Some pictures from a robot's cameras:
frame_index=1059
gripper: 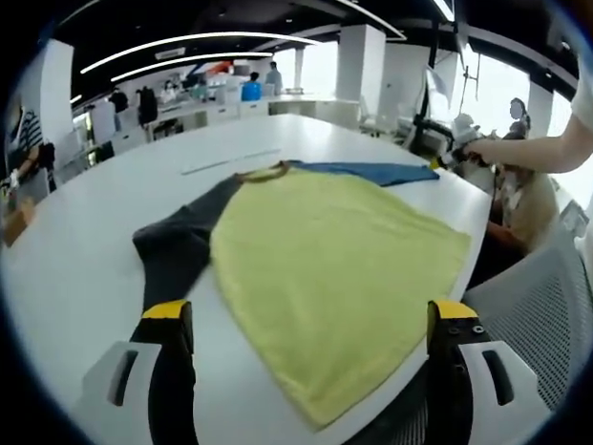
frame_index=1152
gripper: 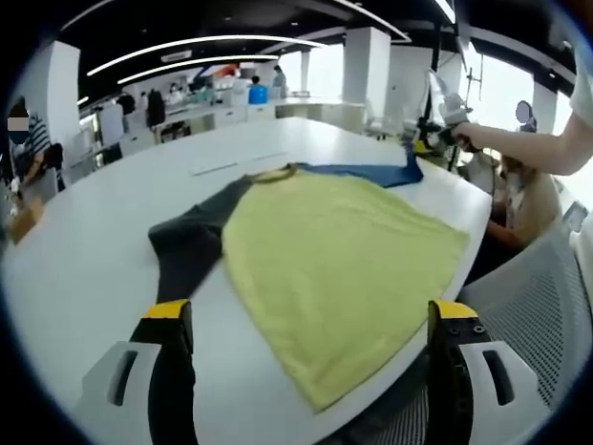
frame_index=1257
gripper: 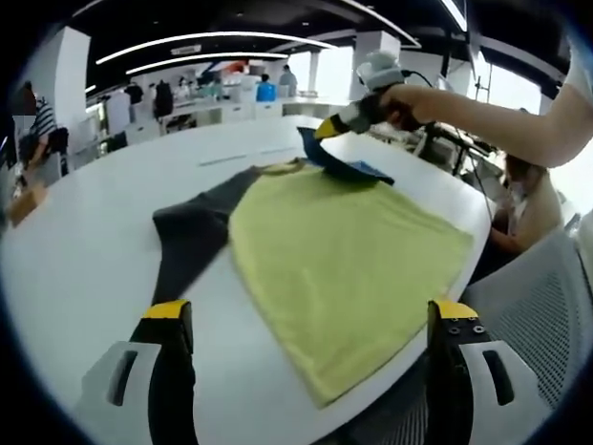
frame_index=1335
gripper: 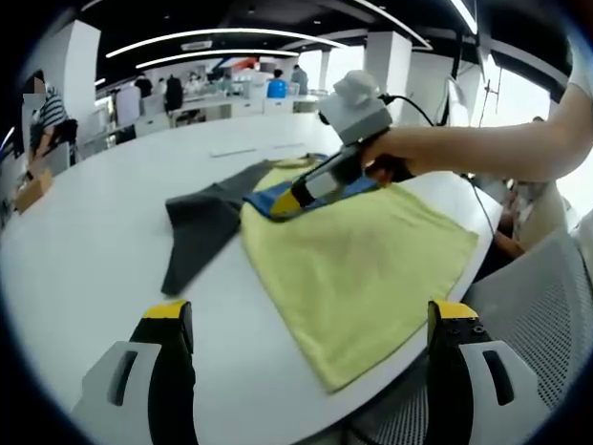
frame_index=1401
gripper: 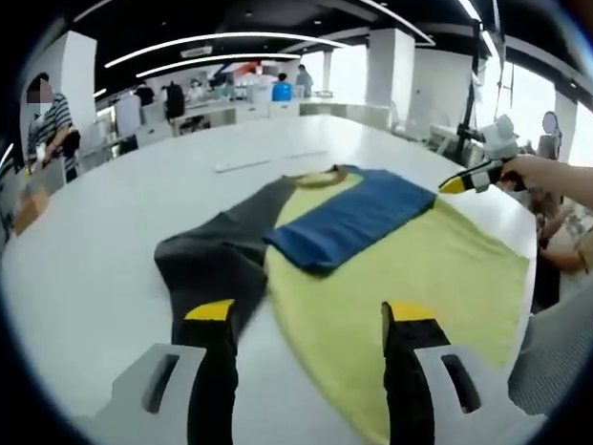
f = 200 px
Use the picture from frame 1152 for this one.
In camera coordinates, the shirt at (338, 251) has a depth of 274 millimetres.
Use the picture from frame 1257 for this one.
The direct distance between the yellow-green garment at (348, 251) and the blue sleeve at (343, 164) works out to 212 millimetres.
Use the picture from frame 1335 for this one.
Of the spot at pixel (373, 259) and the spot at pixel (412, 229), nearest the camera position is the spot at pixel (373, 259).
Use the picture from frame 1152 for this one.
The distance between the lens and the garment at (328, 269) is 249 millimetres.
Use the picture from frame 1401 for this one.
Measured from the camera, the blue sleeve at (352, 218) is 262 millimetres away.
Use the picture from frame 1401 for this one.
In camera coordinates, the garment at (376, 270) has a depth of 201 millimetres.
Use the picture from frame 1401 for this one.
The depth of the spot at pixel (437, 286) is 177 millimetres.
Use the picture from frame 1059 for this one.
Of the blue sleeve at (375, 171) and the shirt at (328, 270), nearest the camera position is the shirt.
